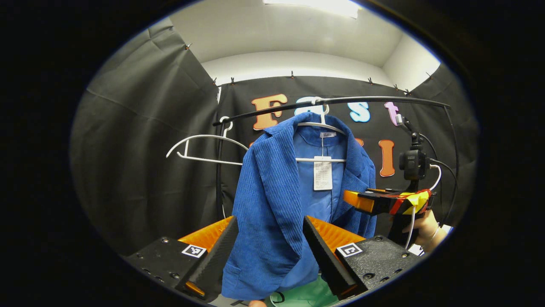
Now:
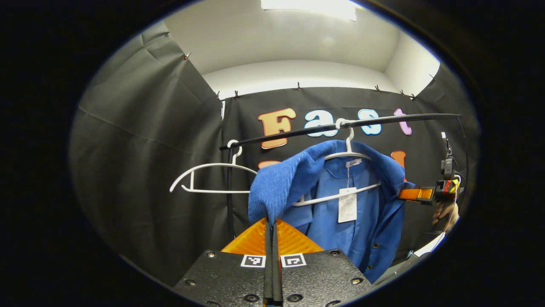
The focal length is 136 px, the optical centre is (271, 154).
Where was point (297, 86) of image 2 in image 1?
[291, 75]
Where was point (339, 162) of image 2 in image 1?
[313, 131]
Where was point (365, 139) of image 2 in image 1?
[352, 124]
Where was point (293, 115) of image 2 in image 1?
[284, 100]
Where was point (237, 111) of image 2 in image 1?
[232, 96]
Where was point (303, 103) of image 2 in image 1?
[295, 90]
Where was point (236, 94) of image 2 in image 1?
[232, 80]
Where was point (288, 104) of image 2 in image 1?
[281, 91]
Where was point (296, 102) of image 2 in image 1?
[288, 89]
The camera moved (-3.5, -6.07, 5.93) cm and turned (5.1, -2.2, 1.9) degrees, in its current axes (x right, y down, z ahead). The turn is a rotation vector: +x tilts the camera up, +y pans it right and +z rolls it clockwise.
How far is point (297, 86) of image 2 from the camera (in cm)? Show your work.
Same point in image 1: (291, 75)
Lens distortion: too large to triangulate
Depth by eye ≈ 111.7 cm
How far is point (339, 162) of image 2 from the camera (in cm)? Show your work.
Same point in image 1: (313, 131)
Lens distortion: too large to triangulate
Depth by eye ≈ 26.7 cm
